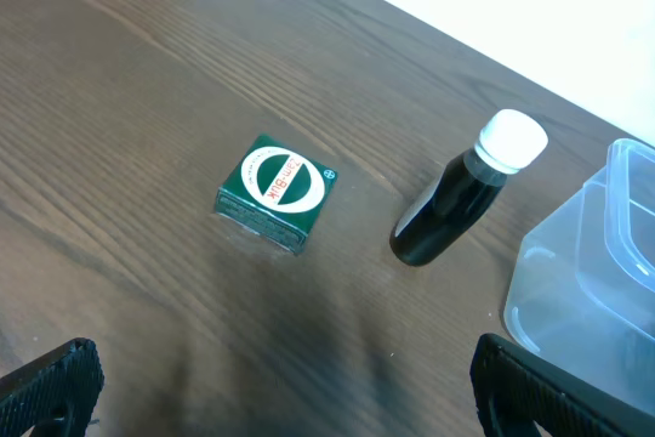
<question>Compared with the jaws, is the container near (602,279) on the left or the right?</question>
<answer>right</answer>
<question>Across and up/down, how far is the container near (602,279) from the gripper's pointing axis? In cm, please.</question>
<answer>right by 17.4 and down by 4.8</answer>
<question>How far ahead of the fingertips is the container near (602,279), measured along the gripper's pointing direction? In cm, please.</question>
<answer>10.2</answer>
